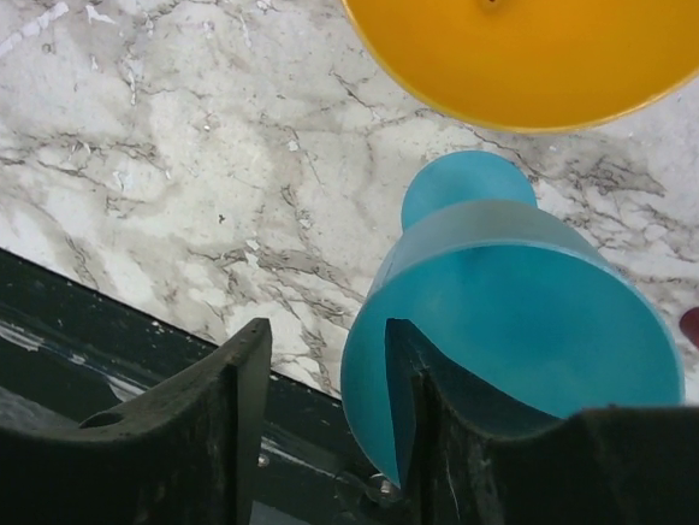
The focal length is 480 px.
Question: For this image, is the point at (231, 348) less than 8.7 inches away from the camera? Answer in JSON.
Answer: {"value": true}

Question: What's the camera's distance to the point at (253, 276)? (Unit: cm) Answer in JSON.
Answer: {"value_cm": 30.7}

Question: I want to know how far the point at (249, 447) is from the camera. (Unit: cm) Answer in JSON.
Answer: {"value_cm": 11.4}

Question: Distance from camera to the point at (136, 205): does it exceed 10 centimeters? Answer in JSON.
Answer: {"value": true}

